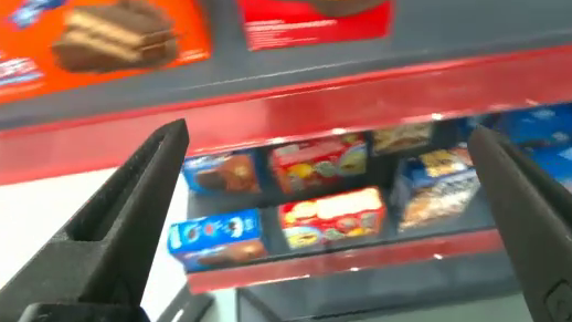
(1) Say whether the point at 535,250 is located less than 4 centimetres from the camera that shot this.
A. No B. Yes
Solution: A.
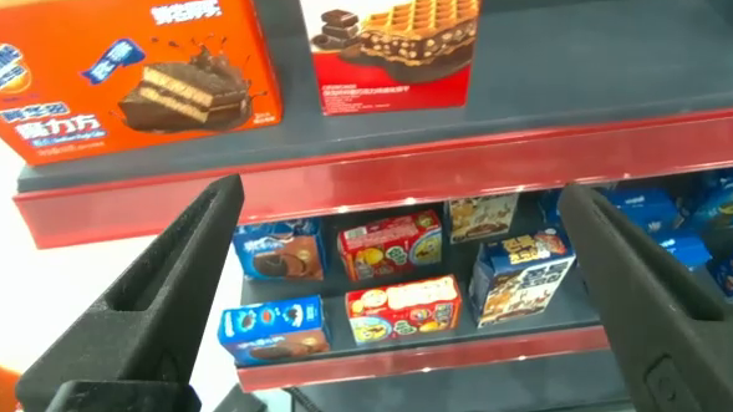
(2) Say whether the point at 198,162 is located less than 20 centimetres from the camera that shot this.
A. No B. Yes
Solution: A.
